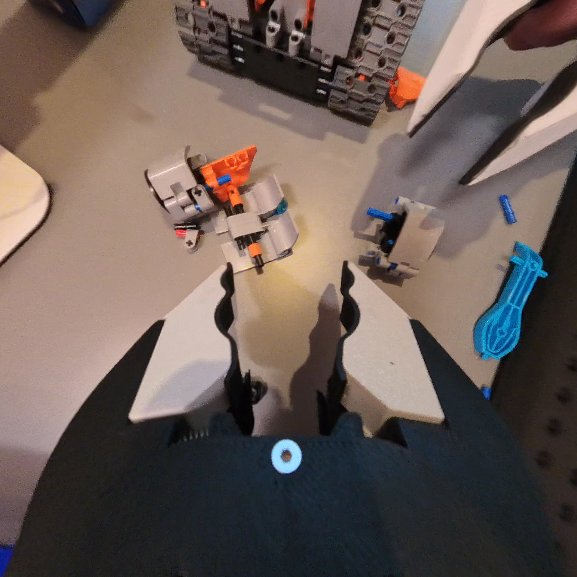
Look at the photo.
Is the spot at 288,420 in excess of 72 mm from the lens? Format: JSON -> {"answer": true}
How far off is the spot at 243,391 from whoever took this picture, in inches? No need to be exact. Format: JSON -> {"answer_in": 6}
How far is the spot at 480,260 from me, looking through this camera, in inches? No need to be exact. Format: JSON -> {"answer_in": 8}
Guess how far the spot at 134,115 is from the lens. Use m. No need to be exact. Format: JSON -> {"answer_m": 0.19}
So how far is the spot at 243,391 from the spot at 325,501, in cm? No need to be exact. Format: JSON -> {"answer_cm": 13}
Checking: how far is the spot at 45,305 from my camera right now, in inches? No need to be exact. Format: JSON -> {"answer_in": 6}
